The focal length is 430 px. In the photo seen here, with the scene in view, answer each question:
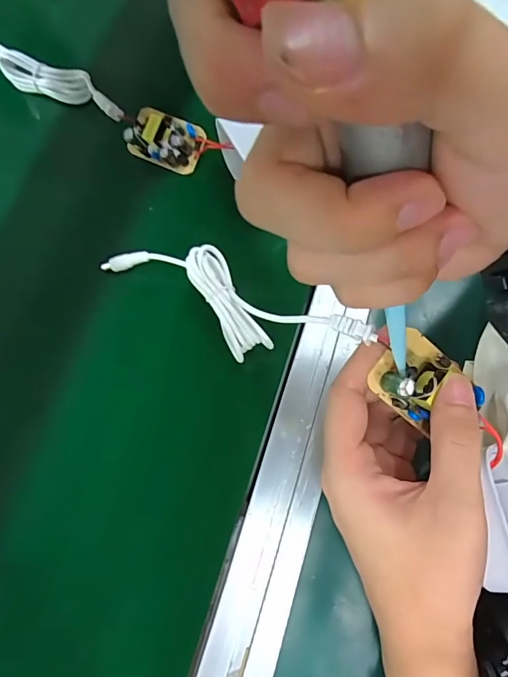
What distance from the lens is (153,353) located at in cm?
44.9

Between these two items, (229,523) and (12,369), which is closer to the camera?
(229,523)

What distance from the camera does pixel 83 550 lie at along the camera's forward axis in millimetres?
357

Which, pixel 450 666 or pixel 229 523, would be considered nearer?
pixel 450 666

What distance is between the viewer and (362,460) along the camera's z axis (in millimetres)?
186

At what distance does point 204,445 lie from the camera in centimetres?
42.2

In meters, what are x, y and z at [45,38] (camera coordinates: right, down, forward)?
(-0.291, -0.427, 0.719)

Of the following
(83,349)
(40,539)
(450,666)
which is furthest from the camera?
(83,349)

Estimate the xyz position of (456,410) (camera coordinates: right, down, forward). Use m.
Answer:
(0.090, 0.033, 0.178)

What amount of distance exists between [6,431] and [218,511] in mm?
196

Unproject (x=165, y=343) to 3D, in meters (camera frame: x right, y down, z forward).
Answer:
(-0.084, 0.009, 0.451)

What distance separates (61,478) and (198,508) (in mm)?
119

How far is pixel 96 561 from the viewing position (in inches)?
13.81

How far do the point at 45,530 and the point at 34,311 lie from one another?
0.642ft

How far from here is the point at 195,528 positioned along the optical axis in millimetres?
377

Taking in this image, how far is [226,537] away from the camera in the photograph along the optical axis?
14.65 inches

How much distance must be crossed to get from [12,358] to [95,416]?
88 millimetres

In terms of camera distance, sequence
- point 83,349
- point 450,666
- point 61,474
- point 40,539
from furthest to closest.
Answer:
point 83,349 → point 61,474 → point 40,539 → point 450,666

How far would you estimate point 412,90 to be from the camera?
7.7 centimetres

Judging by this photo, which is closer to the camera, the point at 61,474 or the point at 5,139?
the point at 61,474

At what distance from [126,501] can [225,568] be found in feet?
0.543

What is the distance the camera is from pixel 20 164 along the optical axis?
0.469 m

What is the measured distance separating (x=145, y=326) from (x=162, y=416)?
91 millimetres
